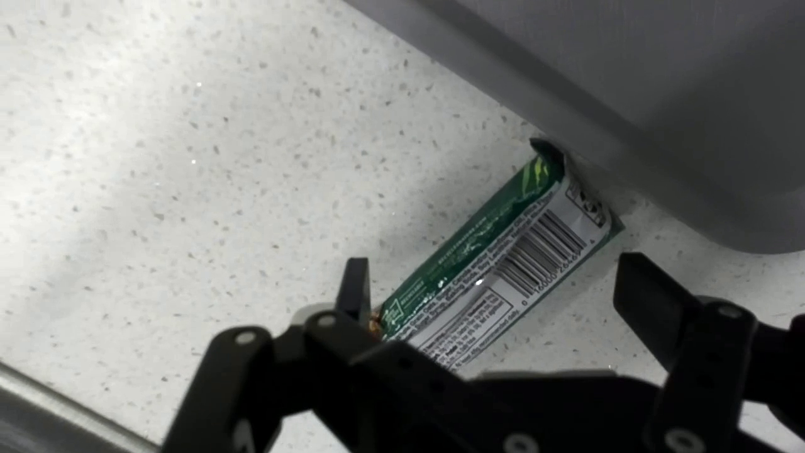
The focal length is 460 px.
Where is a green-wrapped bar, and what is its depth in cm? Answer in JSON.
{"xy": [483, 270], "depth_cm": 17.8}
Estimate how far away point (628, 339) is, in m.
0.22
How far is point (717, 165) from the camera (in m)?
0.19
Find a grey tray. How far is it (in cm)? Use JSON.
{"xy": [692, 82], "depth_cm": 17.3}
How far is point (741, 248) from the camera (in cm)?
18.7
